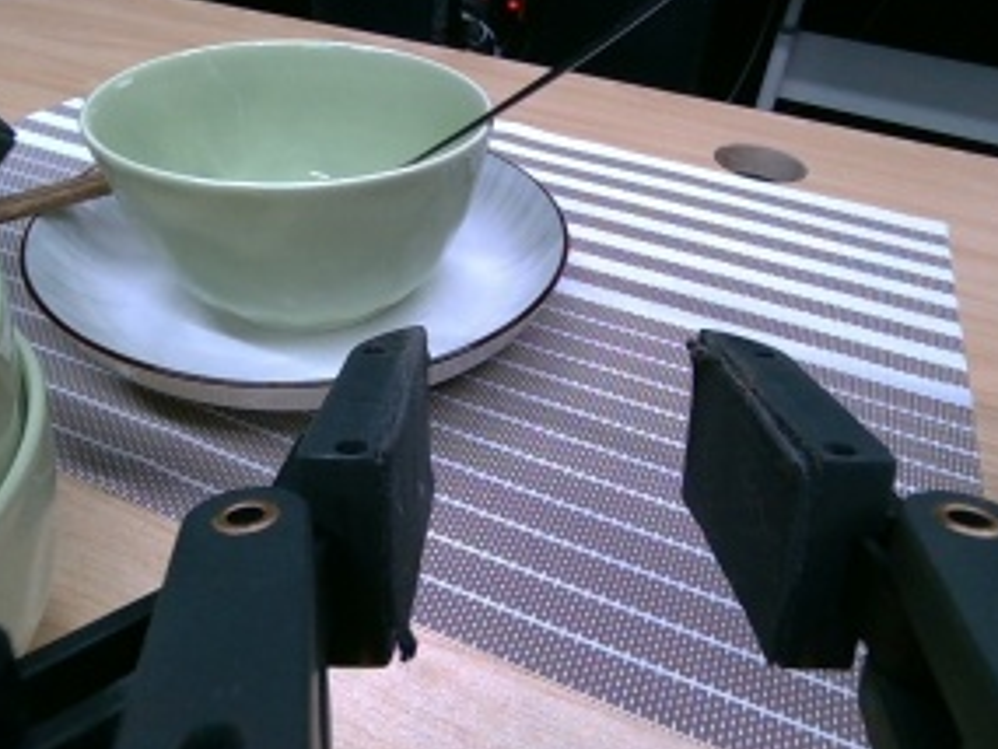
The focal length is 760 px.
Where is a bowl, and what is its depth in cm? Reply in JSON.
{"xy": [260, 138], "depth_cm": 28.3}
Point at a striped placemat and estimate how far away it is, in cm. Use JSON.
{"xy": [576, 586], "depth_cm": 19.2}
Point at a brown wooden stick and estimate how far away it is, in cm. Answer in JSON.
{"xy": [40, 201], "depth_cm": 25.3}
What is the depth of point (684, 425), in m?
0.24
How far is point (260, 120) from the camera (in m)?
0.28
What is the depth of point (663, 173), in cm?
39.0
